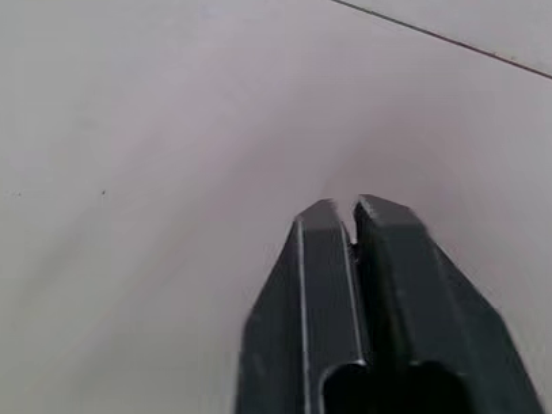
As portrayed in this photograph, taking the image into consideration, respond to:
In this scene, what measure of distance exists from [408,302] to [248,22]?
0.11 m

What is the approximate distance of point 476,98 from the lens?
0.12 m

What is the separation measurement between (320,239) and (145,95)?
0.288ft

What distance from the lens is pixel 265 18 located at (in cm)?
14.7

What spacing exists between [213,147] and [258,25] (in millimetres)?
40

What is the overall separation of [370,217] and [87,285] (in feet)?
0.25

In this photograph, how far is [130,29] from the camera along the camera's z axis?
15.7 centimetres

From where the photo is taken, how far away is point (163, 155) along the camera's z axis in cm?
13.4

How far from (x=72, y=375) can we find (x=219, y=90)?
0.08 m

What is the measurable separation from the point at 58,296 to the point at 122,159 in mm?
37

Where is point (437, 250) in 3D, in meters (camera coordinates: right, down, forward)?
(0.022, 0.006, 0.073)

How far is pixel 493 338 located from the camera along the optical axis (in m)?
0.06

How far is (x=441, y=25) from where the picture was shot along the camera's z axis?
0.13m

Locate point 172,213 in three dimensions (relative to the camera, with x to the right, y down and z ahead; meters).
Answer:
(-0.024, 0.002, 0.126)

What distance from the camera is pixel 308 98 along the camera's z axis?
131mm

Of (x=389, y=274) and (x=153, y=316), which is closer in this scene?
(x=389, y=274)

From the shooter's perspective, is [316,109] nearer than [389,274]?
No

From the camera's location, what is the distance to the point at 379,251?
0.07 metres

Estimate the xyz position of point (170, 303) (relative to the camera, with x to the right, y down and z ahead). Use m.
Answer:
(-0.023, 0.021, 0.115)

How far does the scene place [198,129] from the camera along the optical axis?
0.14 meters

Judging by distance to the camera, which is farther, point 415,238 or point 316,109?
point 316,109
